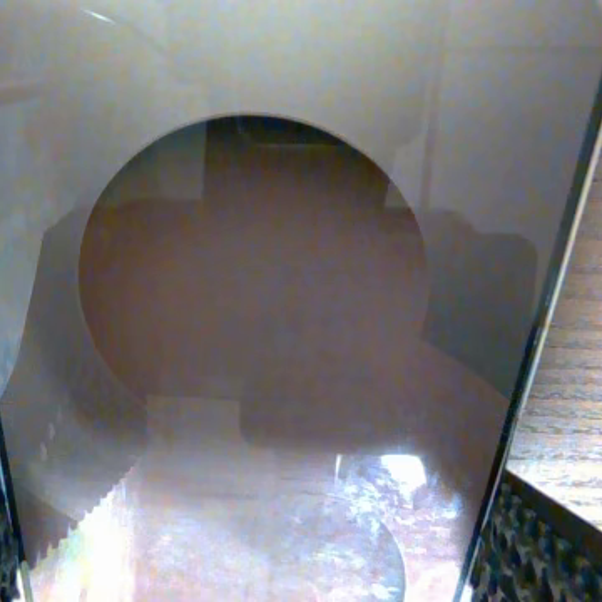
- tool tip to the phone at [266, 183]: 5.6 centimetres.
